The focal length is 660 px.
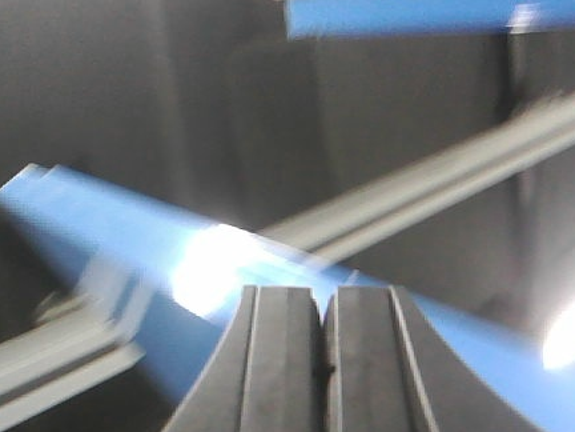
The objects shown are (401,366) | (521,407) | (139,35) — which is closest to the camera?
(401,366)

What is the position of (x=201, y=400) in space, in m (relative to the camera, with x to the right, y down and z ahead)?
(-0.010, 0.022, 0.083)

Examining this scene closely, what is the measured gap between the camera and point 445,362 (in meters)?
0.09

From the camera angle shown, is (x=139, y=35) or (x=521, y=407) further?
(x=139, y=35)

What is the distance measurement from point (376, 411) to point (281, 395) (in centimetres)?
1.2

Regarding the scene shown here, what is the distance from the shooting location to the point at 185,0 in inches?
47.82

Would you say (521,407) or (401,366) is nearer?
(401,366)

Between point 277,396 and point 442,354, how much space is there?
0.082 feet

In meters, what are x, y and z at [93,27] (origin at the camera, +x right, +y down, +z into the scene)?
(-0.338, -0.330, 1.134)

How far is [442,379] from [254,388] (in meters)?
0.02

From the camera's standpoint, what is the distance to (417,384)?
0.08 metres

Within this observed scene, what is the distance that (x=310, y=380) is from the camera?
8.7 cm

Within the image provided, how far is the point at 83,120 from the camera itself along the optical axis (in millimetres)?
1145

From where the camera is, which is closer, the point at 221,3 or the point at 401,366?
the point at 401,366

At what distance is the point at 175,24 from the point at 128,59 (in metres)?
0.11

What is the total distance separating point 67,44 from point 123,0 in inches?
5.07

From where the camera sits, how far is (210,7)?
1242 millimetres

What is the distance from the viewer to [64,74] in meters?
1.11

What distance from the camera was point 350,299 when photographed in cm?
10.7

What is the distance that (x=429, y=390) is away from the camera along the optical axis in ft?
0.27

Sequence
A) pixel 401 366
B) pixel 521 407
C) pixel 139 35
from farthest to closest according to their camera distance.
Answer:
pixel 139 35
pixel 521 407
pixel 401 366

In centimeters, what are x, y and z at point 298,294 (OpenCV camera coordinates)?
(0.2, 1.3, 10.8)
